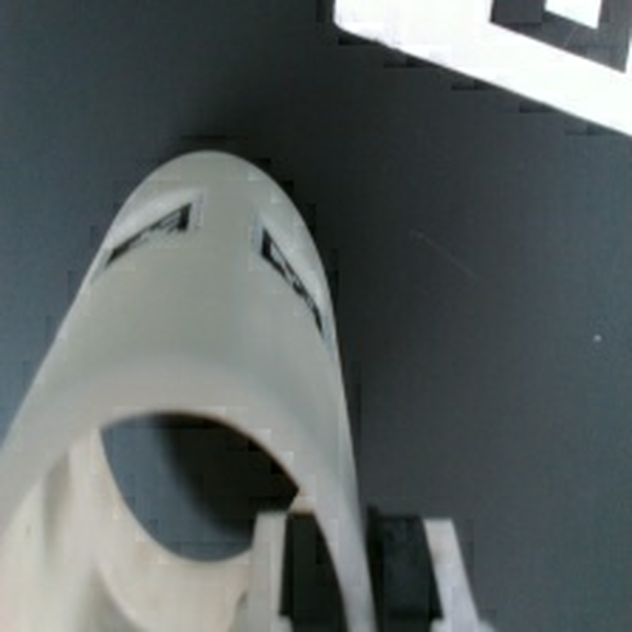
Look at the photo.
<question>Is the spot at (258, 244) or is the spot at (418, 450) the farther one from the camera?</question>
<answer>The spot at (418, 450) is the more distant one.</answer>
<question>How far is the spot at (574, 277) located from the spot at (69, 218) (cm)? A rough figure will do.</question>
<answer>I get 18cm.</answer>
<question>What's the distance to the spot at (410, 232) from the camera position (cm)? A rough figure will do.</question>
<answer>I'd say 16cm.</answer>
